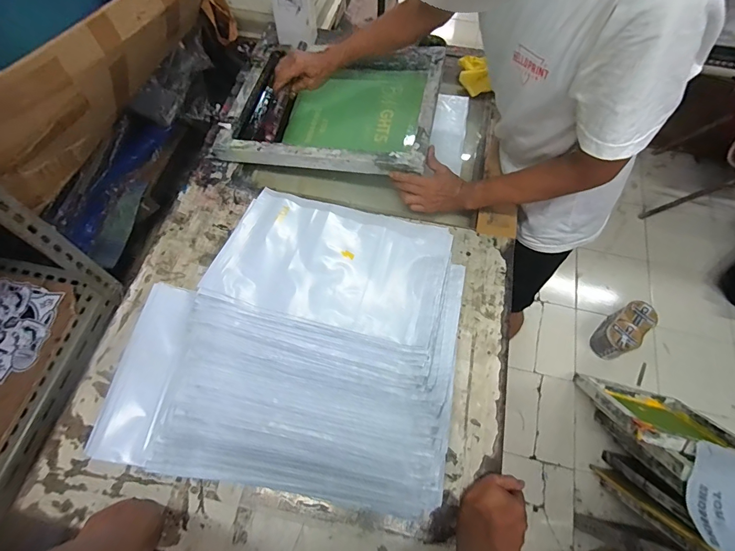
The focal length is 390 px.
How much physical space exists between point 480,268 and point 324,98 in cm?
52.7

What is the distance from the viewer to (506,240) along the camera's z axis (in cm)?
78.3

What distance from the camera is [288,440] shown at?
58.1cm

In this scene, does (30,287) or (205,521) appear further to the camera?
(30,287)

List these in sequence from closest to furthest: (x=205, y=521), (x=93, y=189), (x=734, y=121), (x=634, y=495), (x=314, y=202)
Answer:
(x=205, y=521), (x=314, y=202), (x=93, y=189), (x=634, y=495), (x=734, y=121)

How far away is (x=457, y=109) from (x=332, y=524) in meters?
0.889

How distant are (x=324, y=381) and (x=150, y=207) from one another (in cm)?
74.8

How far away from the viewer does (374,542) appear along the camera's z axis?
55.7 cm

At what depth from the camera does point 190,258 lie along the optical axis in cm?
75.9

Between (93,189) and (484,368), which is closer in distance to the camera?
(484,368)

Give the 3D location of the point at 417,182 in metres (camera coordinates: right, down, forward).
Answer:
(0.099, -0.185, 0.769)

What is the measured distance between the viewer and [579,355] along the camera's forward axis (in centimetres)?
145.5

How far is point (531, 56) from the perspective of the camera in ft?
1.771

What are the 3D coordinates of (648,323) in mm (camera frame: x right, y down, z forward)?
(978, 167, 1350)

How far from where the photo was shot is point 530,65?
1.793 feet

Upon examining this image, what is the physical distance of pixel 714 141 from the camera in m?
1.766

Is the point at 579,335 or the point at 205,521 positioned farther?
the point at 579,335

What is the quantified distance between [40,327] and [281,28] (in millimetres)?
865

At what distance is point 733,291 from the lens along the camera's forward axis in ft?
5.060

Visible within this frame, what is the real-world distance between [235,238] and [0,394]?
1.405 ft

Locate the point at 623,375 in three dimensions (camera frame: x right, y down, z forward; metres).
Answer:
(0.923, 0.361, 1.402)

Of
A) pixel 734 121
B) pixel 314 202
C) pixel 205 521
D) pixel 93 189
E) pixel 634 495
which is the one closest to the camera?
pixel 205 521

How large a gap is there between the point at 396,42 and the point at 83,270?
2.491ft
